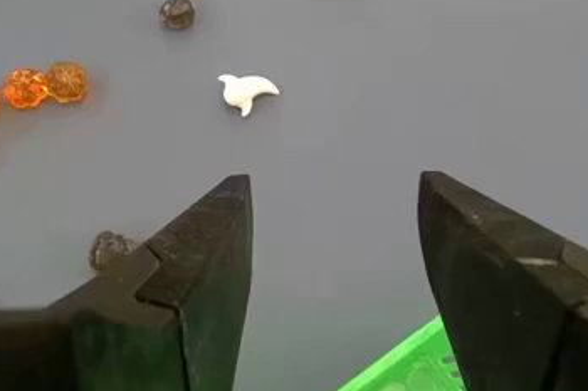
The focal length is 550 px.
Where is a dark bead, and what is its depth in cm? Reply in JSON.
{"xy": [177, 9], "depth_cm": 32.9}
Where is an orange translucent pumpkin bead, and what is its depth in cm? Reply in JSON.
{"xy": [24, 84], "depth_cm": 30.2}
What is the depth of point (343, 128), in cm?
30.9
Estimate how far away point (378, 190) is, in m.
0.294
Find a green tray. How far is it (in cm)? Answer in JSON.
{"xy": [409, 386], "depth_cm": 23.9}
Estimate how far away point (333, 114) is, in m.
0.312
